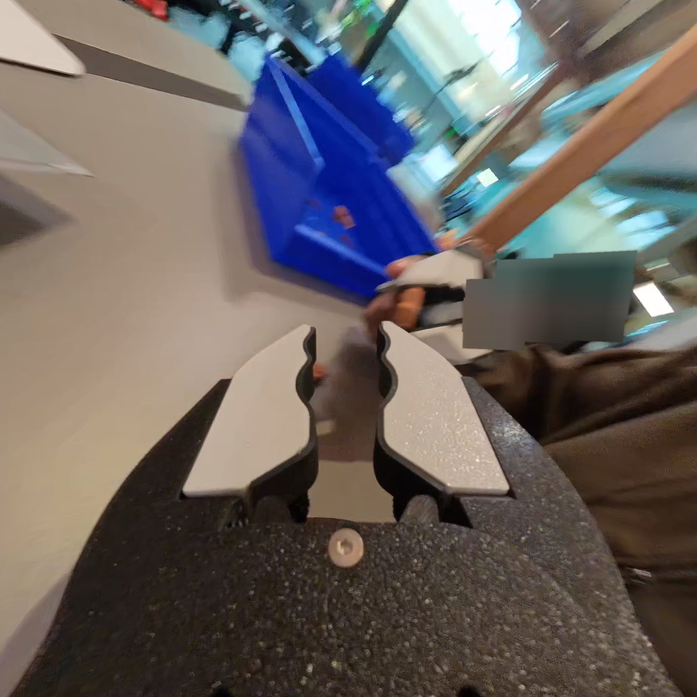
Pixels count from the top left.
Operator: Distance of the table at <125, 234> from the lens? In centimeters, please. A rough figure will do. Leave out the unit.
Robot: 20
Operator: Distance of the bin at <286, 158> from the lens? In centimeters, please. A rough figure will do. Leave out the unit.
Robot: 28
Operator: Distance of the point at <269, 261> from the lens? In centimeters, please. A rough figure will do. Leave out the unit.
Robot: 30
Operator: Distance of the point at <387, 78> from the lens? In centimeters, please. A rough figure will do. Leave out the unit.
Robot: 489
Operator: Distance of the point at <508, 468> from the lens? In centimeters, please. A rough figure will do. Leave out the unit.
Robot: 7
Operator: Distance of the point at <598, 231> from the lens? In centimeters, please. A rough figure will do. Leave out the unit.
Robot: 359
